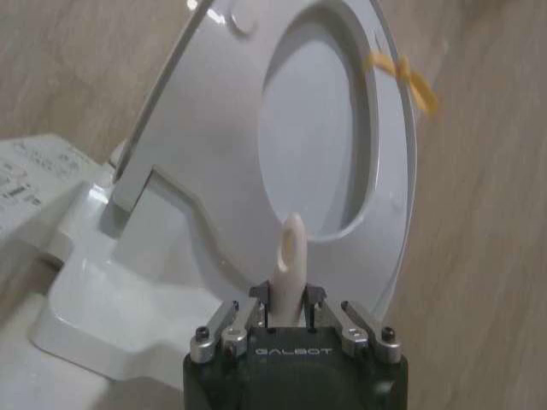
Along the camera's viewing axis, the lid located at x=214, y=162 is 30.4 cm out.
The camera depth at the surface at x=500, y=348 is 51.8 cm.
Along the camera's viewing axis, the surface at x=301, y=41 is 43.8 cm out.
Looking through the camera, the surface at x=464, y=213 is about 68.0 cm away.
The distance between the lens and the surface at x=156, y=256 is 31.4 cm.
Weighing the surface at x=199, y=147 against the surface at x=36, y=131 for camera distance, the nearer is the surface at x=199, y=147.
The surface at x=137, y=49 appears at a camera distance of 54.1 cm.
